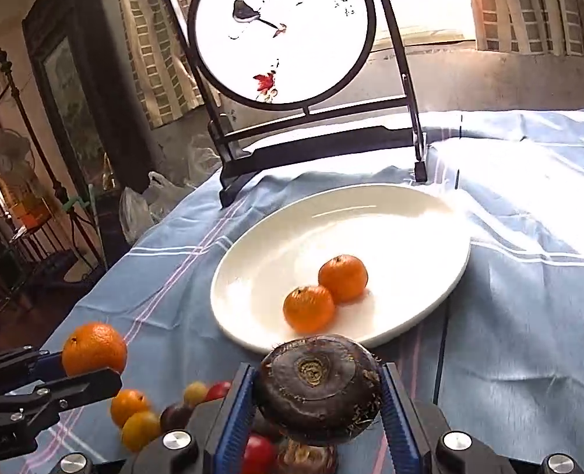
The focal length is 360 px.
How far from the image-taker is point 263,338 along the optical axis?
302mm

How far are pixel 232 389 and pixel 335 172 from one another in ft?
1.742

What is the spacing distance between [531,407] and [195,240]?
19.33 inches

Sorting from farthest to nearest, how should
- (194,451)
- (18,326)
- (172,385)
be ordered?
1. (18,326)
2. (172,385)
3. (194,451)

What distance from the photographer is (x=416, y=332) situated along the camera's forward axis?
0.260 m

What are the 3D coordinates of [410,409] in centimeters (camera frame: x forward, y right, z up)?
(8.5, 3.2, -4.6)

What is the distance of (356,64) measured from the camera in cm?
50.8

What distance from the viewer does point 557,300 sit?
234mm

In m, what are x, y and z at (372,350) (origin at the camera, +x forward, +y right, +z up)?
(0.267, 0.063, -0.089)

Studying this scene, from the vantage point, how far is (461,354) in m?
0.227

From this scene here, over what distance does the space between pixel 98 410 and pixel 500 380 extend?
1.215 feet

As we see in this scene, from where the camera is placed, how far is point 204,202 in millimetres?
664

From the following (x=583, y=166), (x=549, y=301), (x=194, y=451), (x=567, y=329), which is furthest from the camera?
(x=583, y=166)

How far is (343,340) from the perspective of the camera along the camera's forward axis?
0.395ft

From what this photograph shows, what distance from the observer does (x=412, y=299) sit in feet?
0.920

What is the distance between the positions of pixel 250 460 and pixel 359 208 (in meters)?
0.313

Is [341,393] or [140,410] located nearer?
[341,393]

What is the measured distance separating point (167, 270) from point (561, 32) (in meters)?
1.117

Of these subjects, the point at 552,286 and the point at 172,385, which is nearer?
the point at 552,286

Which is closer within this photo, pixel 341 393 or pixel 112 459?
pixel 341 393

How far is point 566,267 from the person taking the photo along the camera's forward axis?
0.258 metres

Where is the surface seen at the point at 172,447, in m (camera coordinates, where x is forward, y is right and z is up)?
(0.069, -0.029, -0.047)

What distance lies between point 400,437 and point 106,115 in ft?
5.794
